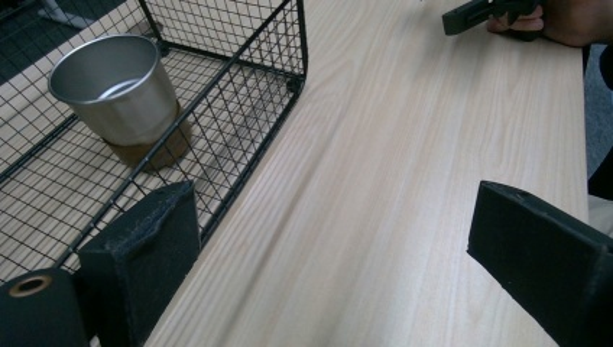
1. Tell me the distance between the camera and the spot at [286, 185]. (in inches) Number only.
10.8
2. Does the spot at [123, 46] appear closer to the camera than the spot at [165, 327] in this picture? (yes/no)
no
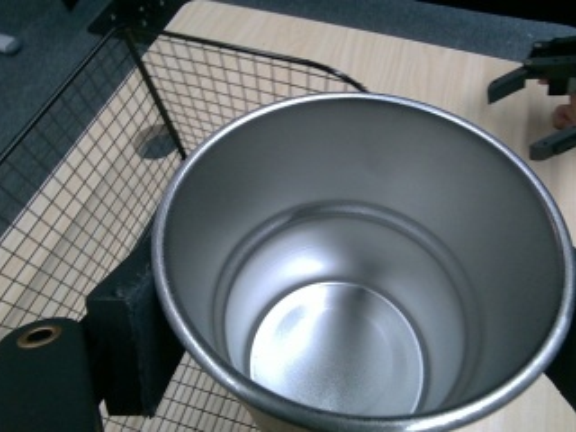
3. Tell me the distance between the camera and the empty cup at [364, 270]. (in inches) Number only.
4.4
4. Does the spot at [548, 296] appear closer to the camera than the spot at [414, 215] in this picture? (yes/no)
yes
